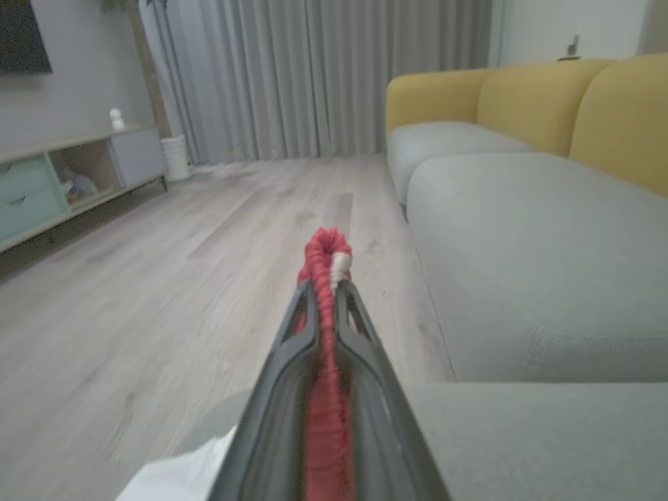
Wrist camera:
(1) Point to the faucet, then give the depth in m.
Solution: Not found
(2) how far apart pixel (341, 55) and pixel (373, 145)
(Unit: m) No need to be exact. Just the number.
Solution: 0.9
(3) What's the straight distance from pixel (279, 251) over to pixel (161, 161) in m? No need to be exact. Just the number.
Solution: 1.6
